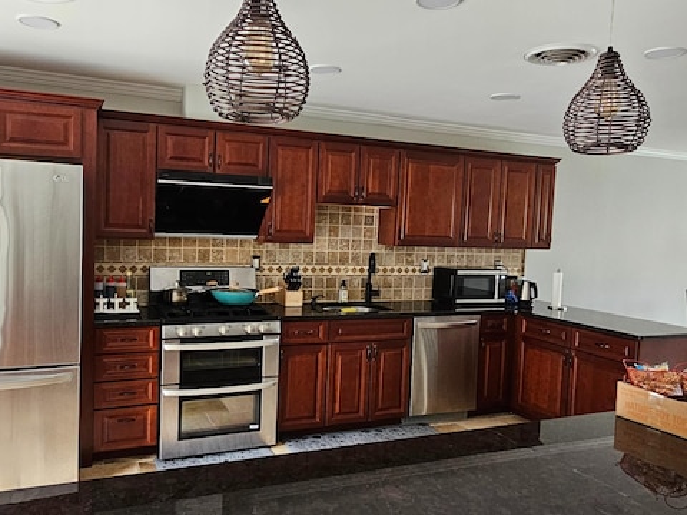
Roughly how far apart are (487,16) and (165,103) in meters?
2.50

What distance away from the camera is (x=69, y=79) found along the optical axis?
3747 millimetres

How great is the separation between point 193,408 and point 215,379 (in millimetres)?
222

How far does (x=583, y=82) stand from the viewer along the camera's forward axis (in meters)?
3.63

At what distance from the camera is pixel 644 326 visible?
13.4 ft

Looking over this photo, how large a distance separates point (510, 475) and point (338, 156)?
3211 mm

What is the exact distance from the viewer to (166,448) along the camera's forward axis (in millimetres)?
3515

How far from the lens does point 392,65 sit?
11.0 feet

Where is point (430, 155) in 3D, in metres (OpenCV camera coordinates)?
(0.70, -0.84, 4.63)

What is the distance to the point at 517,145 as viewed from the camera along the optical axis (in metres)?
5.56

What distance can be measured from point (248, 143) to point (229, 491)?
3095mm

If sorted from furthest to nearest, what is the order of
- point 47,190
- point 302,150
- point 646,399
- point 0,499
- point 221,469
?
1. point 302,150
2. point 47,190
3. point 646,399
4. point 221,469
5. point 0,499

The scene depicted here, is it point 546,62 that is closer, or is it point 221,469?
point 221,469

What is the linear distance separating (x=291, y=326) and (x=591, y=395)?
2.17 m

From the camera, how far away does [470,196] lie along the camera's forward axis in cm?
480

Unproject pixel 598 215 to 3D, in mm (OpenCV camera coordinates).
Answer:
(2657, -440, 5970)

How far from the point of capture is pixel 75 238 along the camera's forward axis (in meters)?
3.08

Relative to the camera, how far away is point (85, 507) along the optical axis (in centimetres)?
108

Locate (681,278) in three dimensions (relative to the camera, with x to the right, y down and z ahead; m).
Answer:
(3.90, 0.24, 6.65)

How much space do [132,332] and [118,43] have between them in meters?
1.68

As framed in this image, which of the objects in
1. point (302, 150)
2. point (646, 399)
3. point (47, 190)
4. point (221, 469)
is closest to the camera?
point (221, 469)

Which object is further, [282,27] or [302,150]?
[302,150]

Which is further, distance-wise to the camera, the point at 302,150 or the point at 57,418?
the point at 302,150
